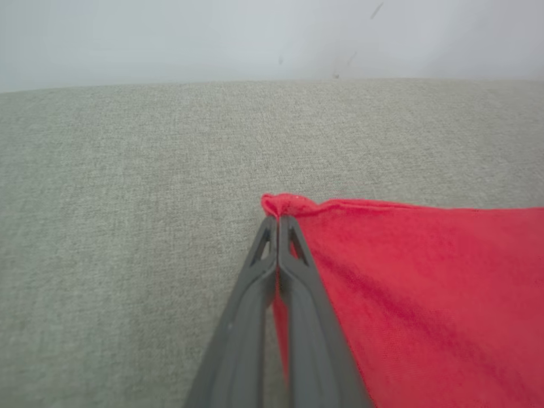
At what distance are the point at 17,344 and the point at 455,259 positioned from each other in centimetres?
17.0

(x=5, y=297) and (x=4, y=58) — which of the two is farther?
(x=4, y=58)

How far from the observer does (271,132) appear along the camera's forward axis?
16.9 cm

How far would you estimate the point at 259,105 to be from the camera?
19.1cm

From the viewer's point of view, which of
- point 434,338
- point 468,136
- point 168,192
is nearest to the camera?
point 434,338

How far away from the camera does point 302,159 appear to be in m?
0.155

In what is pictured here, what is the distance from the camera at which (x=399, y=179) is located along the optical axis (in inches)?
5.85

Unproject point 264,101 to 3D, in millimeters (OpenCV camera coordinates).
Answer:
(-5, -74, 196)

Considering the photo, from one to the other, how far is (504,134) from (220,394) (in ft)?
0.768

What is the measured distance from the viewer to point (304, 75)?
39.0cm

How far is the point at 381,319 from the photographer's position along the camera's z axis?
0.102m

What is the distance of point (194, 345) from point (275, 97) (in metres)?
0.167

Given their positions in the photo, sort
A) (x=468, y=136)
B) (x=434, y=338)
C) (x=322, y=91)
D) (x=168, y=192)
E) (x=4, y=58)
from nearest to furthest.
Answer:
(x=434, y=338)
(x=168, y=192)
(x=468, y=136)
(x=322, y=91)
(x=4, y=58)

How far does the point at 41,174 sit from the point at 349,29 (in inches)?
14.63

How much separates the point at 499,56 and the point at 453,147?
41.0 cm

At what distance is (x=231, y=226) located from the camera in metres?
0.125

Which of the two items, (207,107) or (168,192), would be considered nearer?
(168,192)

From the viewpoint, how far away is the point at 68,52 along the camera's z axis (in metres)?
0.306

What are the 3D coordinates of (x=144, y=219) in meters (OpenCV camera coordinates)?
(-0.057, 0.007, 0.124)

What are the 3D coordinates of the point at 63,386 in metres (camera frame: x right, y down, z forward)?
(-0.067, 0.058, 0.086)

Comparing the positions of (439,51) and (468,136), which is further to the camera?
(439,51)

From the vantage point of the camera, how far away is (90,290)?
0.342ft

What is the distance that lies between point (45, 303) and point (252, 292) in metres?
0.085
